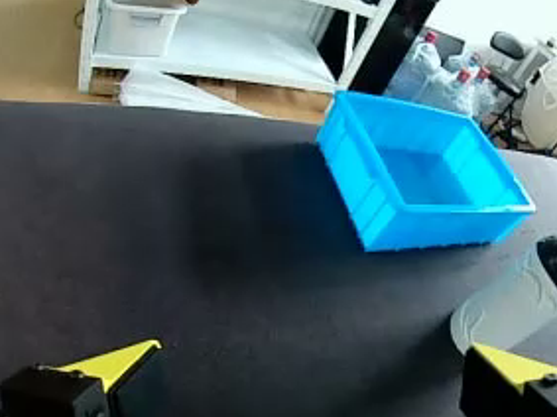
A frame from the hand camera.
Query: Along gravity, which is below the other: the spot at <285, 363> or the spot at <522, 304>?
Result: the spot at <285, 363>
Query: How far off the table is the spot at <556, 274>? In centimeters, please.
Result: about 12.3 centimetres
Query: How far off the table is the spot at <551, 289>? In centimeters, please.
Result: about 11.3 centimetres
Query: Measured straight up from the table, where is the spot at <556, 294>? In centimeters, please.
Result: about 11.4 centimetres
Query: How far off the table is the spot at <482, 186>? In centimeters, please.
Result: about 3.0 centimetres
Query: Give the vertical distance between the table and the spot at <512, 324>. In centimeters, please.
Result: about 6.0 centimetres
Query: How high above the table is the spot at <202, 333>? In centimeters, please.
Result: about 0.0 centimetres
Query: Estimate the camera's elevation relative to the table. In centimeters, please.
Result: about 27.6 centimetres
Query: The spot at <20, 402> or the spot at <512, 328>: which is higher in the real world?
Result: the spot at <20, 402>
